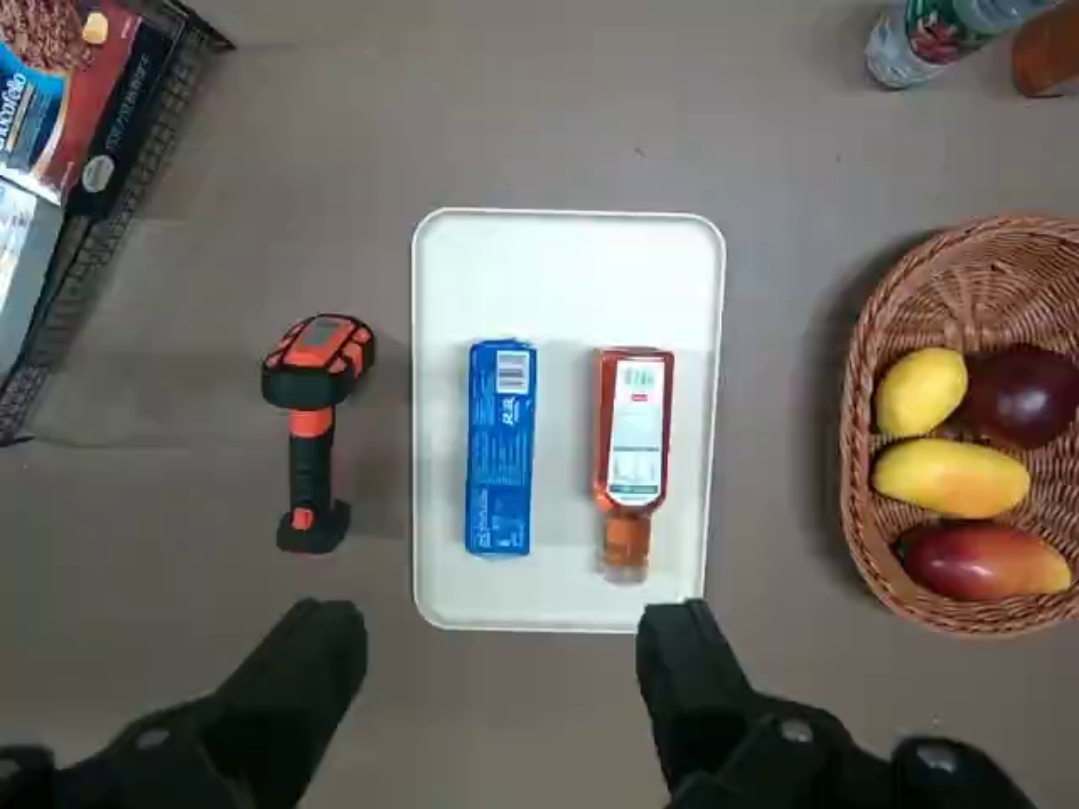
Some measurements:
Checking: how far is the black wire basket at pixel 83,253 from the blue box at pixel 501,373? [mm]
384 mm
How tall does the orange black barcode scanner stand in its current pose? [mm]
92 mm
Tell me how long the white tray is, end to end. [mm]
379 mm
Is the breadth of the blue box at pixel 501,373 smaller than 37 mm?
no
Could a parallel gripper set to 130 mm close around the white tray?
no
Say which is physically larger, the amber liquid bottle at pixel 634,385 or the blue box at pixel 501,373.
the amber liquid bottle
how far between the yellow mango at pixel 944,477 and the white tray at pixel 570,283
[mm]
345 mm
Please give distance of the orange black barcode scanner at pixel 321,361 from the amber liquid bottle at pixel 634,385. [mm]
245 mm
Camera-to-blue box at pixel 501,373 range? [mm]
520 mm
